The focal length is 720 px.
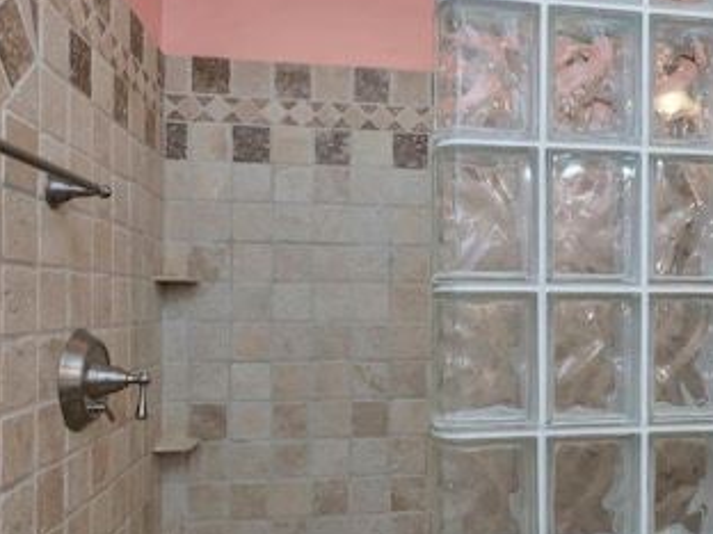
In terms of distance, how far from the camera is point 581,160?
39.5 inches

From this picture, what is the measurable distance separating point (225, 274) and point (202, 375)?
0.26 m

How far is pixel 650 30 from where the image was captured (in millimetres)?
1010

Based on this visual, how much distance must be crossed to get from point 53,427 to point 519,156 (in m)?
0.83

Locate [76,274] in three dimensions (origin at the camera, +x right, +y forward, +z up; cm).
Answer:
(-46, 129, -2)

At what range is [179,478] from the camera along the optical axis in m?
1.88

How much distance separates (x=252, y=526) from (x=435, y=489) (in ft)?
3.33

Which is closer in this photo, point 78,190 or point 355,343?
point 78,190

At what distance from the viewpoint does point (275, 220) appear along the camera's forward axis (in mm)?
1914

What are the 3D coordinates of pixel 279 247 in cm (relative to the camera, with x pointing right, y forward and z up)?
(-19, 191, 5)

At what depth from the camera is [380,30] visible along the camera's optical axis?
197cm

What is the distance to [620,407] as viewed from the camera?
999mm

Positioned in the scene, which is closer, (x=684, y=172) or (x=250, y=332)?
(x=684, y=172)

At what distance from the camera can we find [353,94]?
6.41 feet

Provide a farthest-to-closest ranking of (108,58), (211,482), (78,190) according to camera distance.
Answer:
(211,482) > (108,58) > (78,190)

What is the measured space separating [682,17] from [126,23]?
44.6 inches

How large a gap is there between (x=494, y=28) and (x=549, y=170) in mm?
213

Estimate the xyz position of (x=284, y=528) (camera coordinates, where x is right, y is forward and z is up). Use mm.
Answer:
(-179, 1873, -683)

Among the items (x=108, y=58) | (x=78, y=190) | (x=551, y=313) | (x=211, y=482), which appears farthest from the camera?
(x=211, y=482)

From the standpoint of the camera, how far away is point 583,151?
3.27 feet

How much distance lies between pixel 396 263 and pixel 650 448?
1.03 m

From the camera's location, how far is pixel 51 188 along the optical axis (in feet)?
3.85
